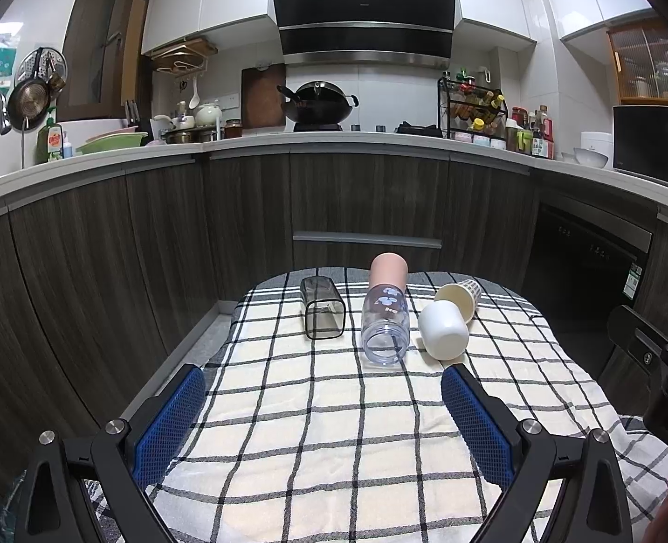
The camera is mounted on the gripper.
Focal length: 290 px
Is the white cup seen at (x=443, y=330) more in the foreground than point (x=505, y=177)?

Yep.

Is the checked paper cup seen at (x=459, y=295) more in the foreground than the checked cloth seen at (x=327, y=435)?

Nope.

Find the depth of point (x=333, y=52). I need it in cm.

~116.0 centimetres.

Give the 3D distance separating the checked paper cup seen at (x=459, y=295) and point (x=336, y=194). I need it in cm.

~72.1 centimetres.

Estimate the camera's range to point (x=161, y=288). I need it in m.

~0.862 metres.

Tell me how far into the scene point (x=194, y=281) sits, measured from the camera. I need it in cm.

~107.9 centimetres.

